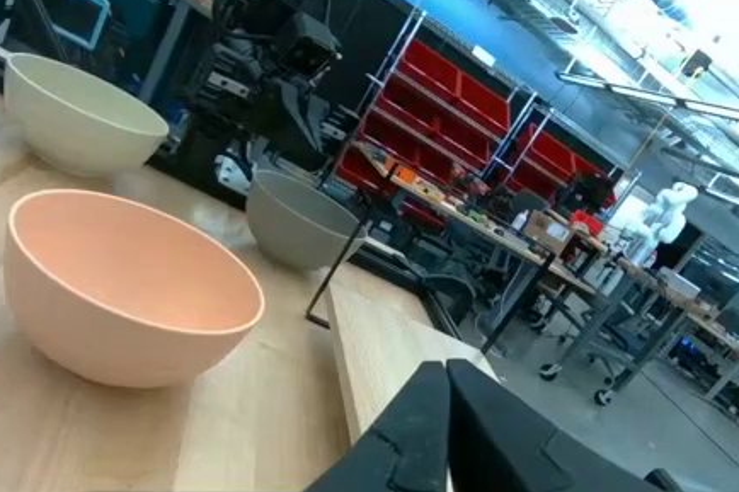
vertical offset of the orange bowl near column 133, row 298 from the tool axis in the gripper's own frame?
8.9 centimeters down
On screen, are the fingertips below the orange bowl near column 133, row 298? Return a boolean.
true
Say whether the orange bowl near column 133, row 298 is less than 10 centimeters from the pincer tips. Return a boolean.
false
